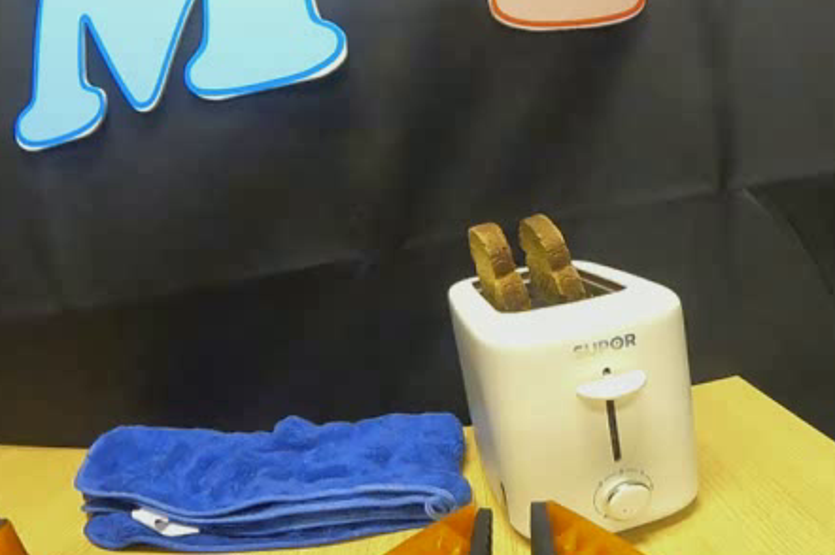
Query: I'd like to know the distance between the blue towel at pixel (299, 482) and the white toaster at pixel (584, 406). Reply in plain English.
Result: About 227 mm, straight-line.
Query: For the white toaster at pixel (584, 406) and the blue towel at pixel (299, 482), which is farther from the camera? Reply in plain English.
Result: The blue towel is further away.
